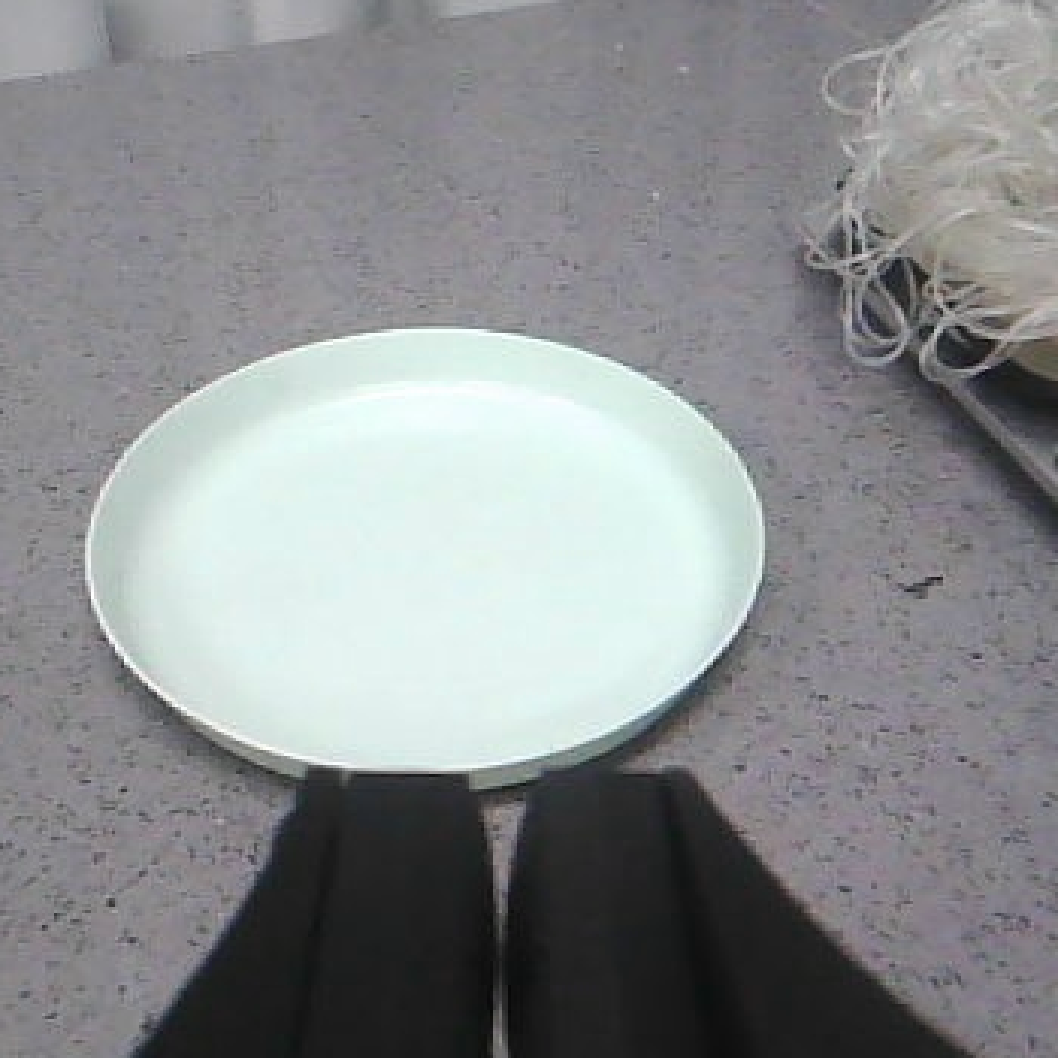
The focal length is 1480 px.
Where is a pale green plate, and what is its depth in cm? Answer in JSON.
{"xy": [427, 548], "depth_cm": 42.0}
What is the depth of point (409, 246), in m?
0.559
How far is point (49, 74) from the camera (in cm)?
67.4
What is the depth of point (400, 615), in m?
0.399
